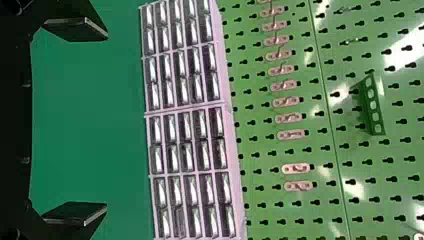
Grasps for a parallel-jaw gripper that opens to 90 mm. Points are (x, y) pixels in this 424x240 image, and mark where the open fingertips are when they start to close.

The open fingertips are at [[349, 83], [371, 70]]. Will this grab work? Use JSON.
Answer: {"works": false, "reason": "off_balance"}

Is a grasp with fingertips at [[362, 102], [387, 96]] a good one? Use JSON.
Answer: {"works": true}

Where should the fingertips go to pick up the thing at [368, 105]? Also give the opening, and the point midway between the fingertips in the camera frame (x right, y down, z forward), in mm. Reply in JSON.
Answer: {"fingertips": [[363, 105], [387, 94]], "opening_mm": 63, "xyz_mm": [418, -56, 552]}

